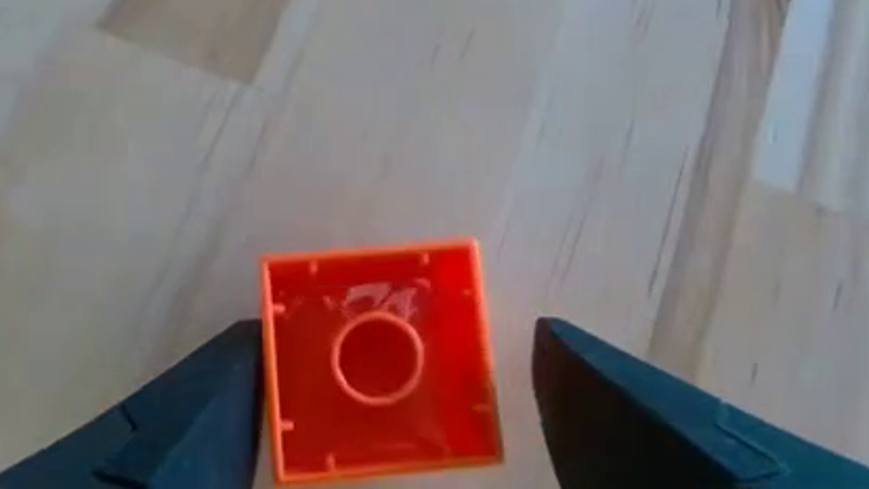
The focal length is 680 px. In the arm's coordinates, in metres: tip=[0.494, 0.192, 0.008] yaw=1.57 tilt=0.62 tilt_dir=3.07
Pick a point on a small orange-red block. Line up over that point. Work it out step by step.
Small orange-red block: pixel (378, 364)
Going straight down, the gripper lands at: (410, 346)
Gap right in the picture ~ -0.006 m
Gap up in the picture ~ -0.004 m
Picture right, in the arm's axes = (cos(yaw), sin(yaw)) = (cos(1.57), sin(1.57)) = (0.001, 1.000)
Picture up, in the arm's axes = (-sin(yaw), cos(yaw)) = (-1.000, 0.001)
Move = gap right * picture right + gap up * picture up = -0.006 * (0.001, 1.000) + (-0.004) * (-1.000, 0.001) = (0.004, -0.006) m
Target = tip + move = (0.494, 0.192) + (0.004, -0.006) = (0.498, 0.186) m
Distance to move = sqrt(0.004**2 + (-0.006)**2) = 0.007 m
Lined up already (within 0.02 m)? 0.007 < 0.02, so yes
